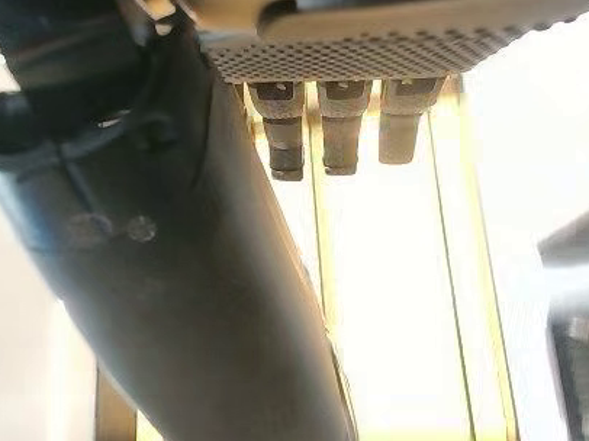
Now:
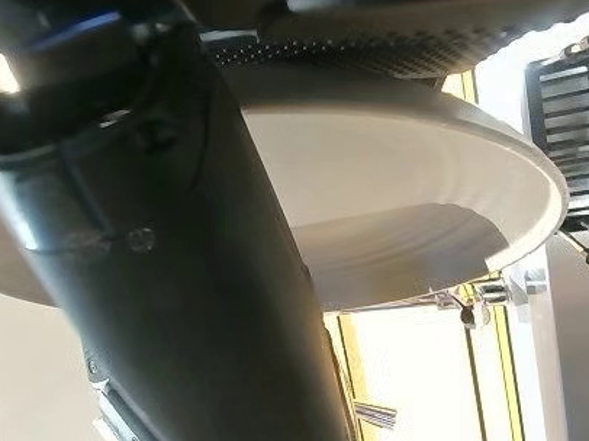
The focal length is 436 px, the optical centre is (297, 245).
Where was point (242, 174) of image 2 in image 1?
on the gripper
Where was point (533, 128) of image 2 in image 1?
[563, 377]
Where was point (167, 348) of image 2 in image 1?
on the gripper
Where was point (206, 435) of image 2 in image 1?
on the gripper
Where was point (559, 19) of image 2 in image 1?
on the gripper
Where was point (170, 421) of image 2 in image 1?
on the gripper
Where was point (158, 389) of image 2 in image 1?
on the gripper
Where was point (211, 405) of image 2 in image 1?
on the gripper
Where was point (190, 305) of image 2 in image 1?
on the gripper
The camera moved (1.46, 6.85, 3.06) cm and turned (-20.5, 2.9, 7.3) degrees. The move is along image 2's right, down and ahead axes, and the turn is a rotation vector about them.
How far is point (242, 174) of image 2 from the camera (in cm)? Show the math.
In image 1: it moves with the camera, so can't triangulate
Estimated depth ≈ 6.2 cm
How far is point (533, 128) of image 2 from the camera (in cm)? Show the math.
In image 1: (563, 377)
Lens distortion: small
Corrected for the turn = (563, 377) rotated by (20.5, -2.9, -7.3) degrees = (531, 185)
Parallax in y = 185 - 128 = 57 px
Pixels from centre = 185 - 245 = -60 px
Depth = (focal length * move down - pixels from centre * move ahead) / parallax = (436 * 6.85 - (-60) * 3.06) / 57 = (2986.6 - (-183.6)) / 57 = 3170.2 / 57 = 55.6 cm
